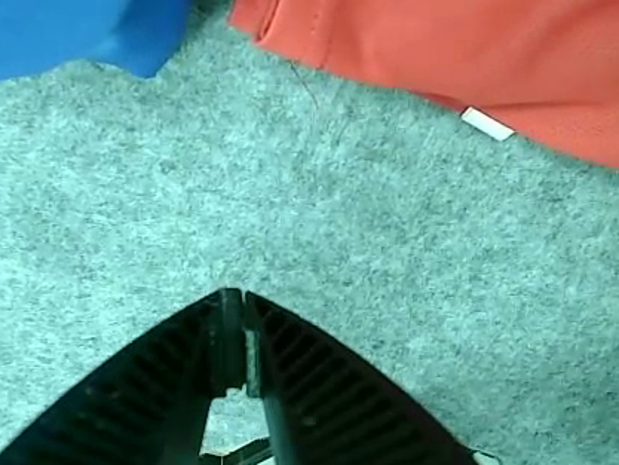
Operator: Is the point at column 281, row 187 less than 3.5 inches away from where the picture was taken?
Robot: No.
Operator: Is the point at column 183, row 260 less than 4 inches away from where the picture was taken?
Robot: No.
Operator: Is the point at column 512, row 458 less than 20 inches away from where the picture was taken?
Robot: Yes.
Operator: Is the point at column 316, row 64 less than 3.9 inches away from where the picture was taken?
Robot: No.
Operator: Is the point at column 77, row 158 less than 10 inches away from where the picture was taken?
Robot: Yes.
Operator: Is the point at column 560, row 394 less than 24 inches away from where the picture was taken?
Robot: Yes.
